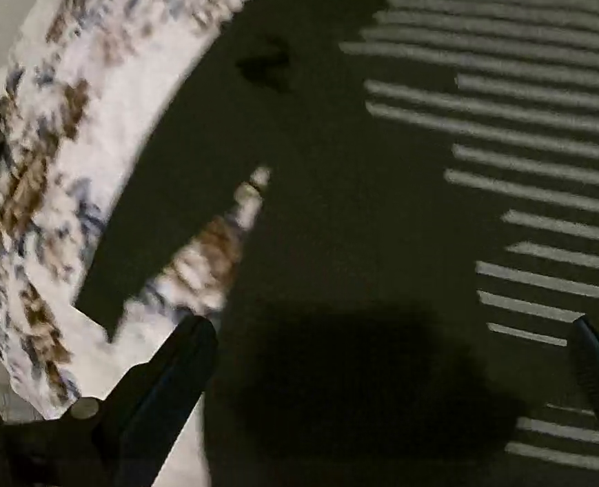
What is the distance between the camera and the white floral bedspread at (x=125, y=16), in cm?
52.3 centimetres

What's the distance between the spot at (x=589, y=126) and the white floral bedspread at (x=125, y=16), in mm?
600 millimetres

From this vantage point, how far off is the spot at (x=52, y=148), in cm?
53.7 centimetres

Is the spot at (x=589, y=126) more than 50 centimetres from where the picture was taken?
nope

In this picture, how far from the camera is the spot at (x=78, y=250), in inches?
17.8 inches

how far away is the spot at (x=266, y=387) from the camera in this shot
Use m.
0.304 metres

